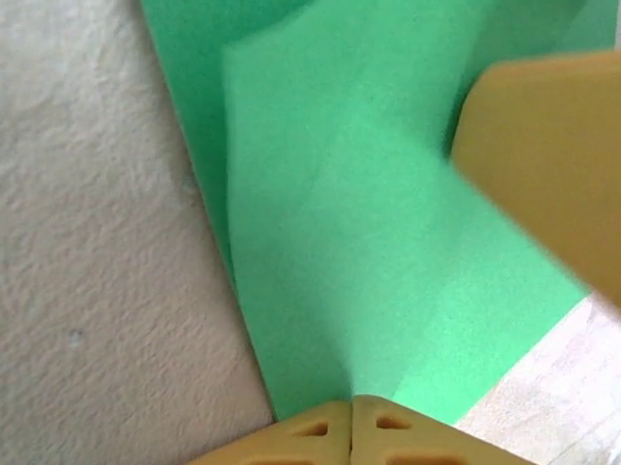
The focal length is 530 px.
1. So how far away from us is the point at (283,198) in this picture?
6.9 cm.
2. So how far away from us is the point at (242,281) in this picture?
6.9 cm.
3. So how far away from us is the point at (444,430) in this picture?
7.7 cm.
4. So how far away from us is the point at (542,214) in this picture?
7.2 cm.
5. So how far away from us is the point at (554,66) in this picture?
7.0 cm.
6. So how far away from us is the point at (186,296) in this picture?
6.6 cm.
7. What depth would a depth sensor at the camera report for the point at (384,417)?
8.3 cm.
